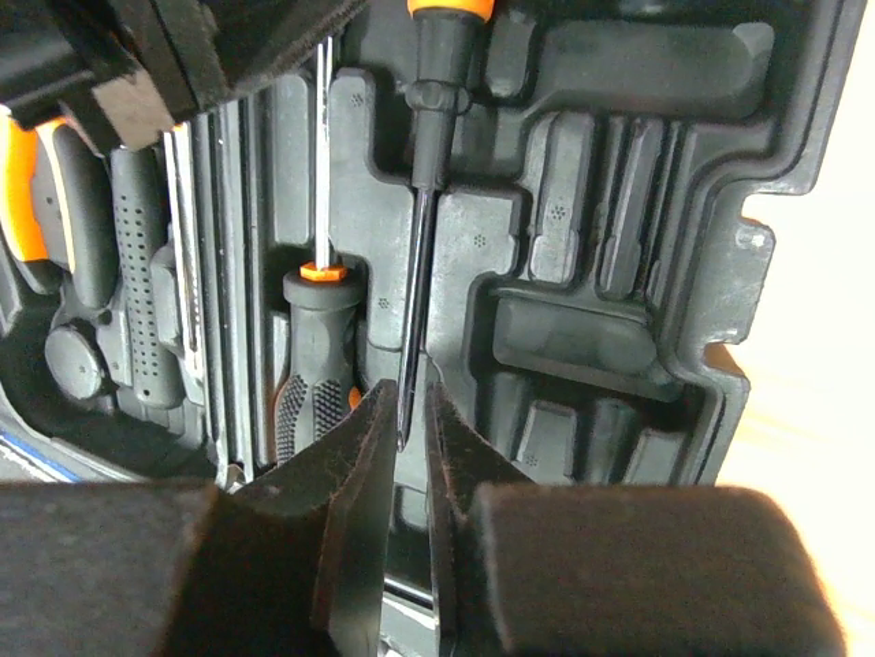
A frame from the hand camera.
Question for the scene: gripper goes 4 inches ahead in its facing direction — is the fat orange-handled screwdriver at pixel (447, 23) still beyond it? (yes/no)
no
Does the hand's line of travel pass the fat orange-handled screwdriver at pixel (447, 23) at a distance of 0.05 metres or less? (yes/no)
no
